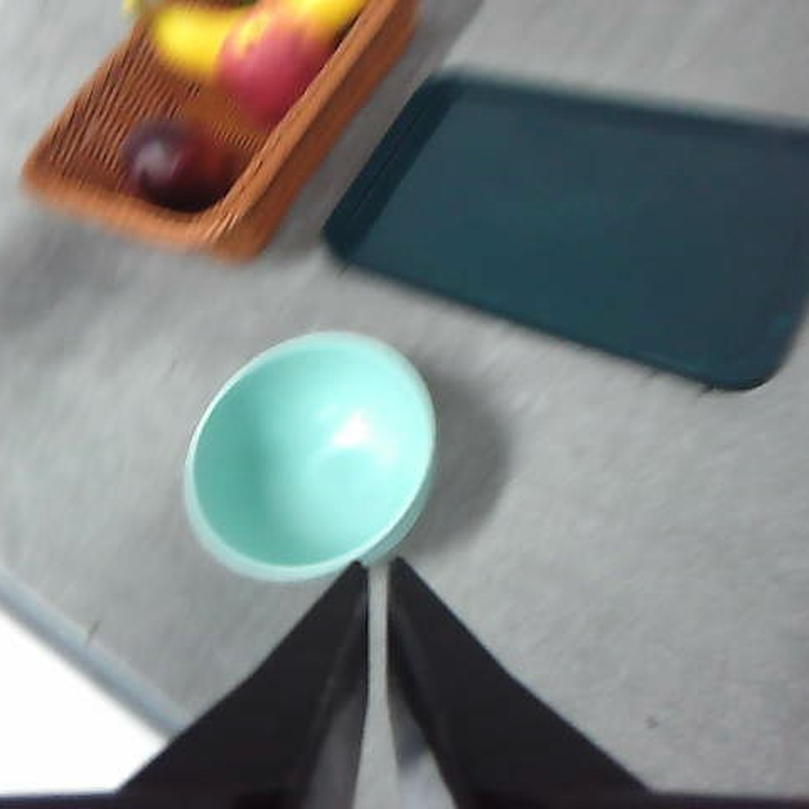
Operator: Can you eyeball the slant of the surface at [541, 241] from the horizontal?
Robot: 1 deg
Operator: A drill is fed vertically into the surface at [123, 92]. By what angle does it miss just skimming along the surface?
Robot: 25 deg
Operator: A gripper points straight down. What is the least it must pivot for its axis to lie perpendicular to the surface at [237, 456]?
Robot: 66 deg
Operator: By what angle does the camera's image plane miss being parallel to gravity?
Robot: 58 deg
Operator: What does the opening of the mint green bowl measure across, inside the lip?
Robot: 11.4 cm
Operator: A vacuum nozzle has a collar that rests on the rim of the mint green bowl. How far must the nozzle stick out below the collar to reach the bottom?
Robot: 5.3 cm
